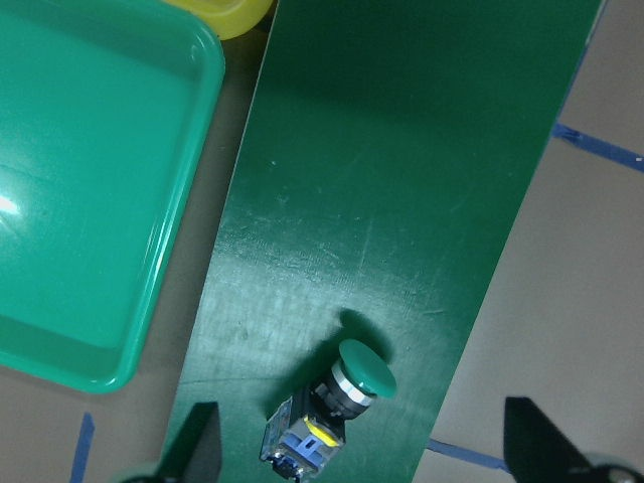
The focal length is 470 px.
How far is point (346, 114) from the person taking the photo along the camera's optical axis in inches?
9.29

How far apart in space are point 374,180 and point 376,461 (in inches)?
6.56

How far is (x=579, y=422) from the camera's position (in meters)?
0.356

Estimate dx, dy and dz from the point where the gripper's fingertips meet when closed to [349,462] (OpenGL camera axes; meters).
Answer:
(0.003, -0.074, -0.119)

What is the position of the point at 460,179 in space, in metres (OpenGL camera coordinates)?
(0.071, 0.032, -0.243)

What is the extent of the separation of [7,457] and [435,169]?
376 mm

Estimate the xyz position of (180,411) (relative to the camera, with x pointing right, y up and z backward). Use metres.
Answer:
(-0.083, -0.098, -0.271)

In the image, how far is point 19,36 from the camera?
284mm

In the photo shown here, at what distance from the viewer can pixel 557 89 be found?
0.232 meters

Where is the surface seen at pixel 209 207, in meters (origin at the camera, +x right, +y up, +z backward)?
(-0.077, 0.023, -0.315)

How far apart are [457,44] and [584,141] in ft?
0.453

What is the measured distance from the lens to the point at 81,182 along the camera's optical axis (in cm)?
30.5

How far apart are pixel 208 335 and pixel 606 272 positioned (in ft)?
0.901

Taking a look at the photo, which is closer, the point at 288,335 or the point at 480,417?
the point at 288,335

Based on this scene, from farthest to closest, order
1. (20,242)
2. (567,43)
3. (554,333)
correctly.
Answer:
1. (554,333)
2. (20,242)
3. (567,43)

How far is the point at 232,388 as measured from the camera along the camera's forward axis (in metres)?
0.268

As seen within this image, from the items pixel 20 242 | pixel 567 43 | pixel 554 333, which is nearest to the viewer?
pixel 567 43

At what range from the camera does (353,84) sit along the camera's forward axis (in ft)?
0.764

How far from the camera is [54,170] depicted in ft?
0.995

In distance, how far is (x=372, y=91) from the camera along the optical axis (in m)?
0.234

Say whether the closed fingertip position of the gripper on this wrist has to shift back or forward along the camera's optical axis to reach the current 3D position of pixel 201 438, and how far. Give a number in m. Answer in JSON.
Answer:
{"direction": "back", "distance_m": 0.035}

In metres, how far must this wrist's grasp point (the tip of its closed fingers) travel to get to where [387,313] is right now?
0.103

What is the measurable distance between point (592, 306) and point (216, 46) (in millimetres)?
306

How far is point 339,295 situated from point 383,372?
4.9cm

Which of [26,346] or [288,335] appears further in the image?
[26,346]

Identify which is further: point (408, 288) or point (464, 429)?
point (464, 429)

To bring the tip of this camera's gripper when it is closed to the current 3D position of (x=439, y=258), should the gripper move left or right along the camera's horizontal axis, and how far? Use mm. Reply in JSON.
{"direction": "right", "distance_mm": 50}
